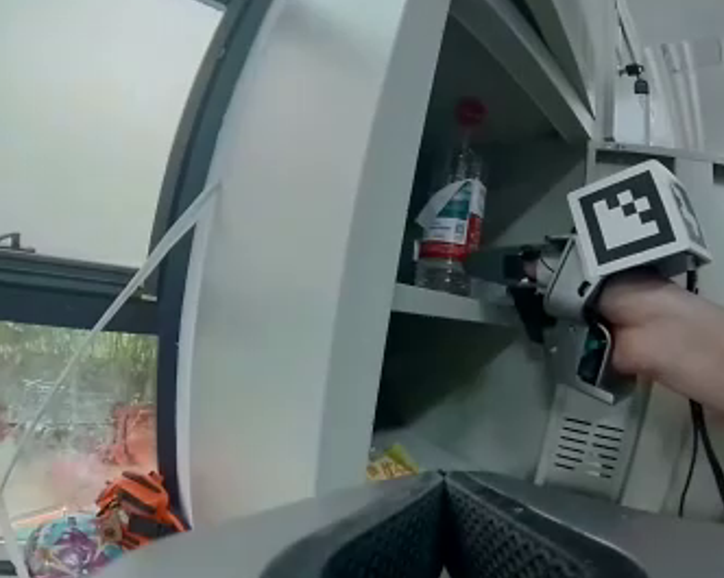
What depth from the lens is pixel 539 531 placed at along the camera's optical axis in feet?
0.192

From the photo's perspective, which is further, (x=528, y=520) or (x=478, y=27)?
(x=478, y=27)

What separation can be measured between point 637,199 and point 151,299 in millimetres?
854

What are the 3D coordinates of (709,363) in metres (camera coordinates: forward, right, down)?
(0.133, 0.216, 0.044)

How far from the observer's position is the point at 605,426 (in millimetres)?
273

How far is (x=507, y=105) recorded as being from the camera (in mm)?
335

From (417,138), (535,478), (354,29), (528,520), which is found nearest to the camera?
(528,520)

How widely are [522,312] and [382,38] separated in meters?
0.245

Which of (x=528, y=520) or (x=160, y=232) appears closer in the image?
(x=528, y=520)

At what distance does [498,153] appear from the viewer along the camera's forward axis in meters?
0.438

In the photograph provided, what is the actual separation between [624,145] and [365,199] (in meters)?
0.339

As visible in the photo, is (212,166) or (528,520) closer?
(528,520)

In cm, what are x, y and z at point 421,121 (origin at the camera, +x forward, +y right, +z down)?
(16.5, 2.9, -9.0)

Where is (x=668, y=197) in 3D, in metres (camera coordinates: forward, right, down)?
(0.143, 0.179, -0.061)

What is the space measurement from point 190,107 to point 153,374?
24.87 inches

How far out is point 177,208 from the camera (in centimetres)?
72.7

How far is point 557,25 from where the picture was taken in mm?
212

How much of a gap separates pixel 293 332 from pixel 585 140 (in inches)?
14.66

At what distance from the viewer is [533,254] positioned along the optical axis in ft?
0.741

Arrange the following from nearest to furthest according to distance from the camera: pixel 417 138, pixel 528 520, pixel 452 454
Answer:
pixel 528 520 → pixel 417 138 → pixel 452 454

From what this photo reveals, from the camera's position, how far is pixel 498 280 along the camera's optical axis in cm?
25.2

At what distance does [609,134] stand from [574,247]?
269 mm

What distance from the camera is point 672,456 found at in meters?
0.214
